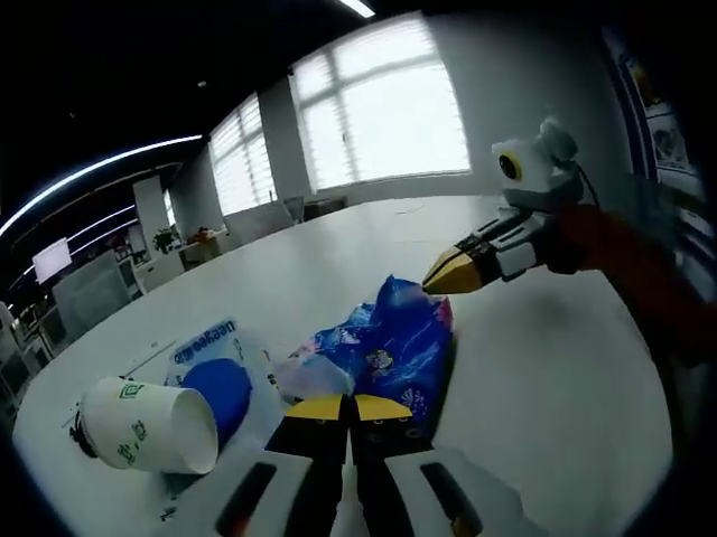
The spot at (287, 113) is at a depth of 227.0cm.
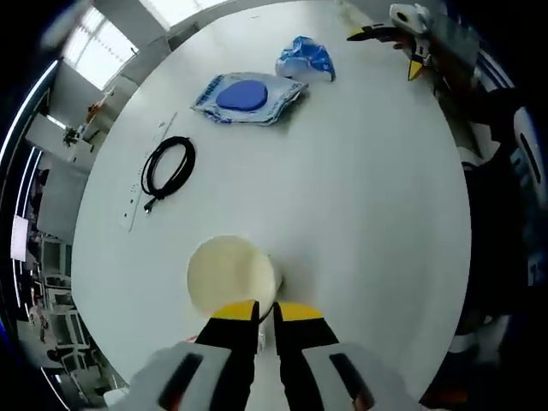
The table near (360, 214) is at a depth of 18.5cm.
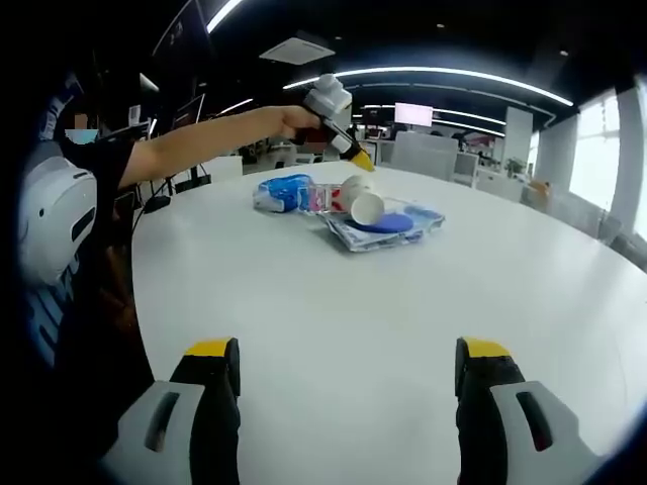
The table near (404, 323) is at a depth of 18.3cm.
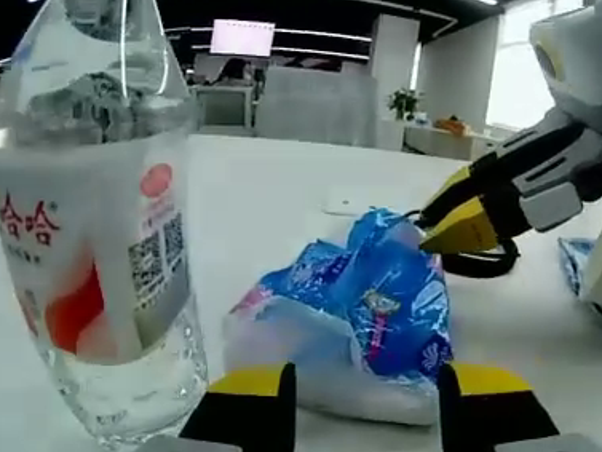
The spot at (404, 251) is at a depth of 19.8cm.
